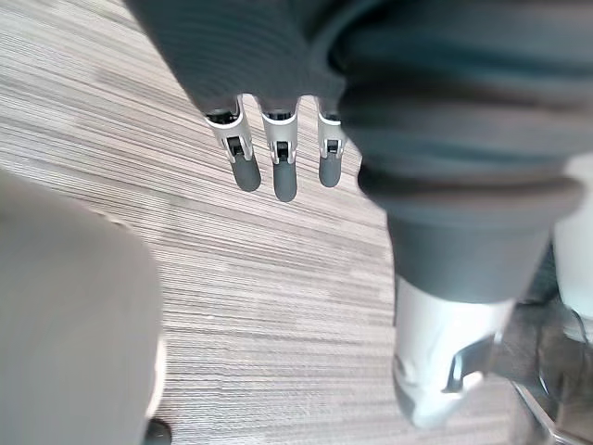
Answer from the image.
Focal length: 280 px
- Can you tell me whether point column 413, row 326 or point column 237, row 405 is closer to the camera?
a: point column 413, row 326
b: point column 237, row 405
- a
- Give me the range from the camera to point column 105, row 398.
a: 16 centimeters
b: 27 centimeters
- a
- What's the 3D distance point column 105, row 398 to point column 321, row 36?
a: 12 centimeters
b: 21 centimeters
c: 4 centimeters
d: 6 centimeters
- b
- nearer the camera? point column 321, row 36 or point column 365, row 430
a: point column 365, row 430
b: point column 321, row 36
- b
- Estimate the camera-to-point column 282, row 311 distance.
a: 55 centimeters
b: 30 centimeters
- a
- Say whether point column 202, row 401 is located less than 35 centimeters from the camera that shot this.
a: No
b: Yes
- a
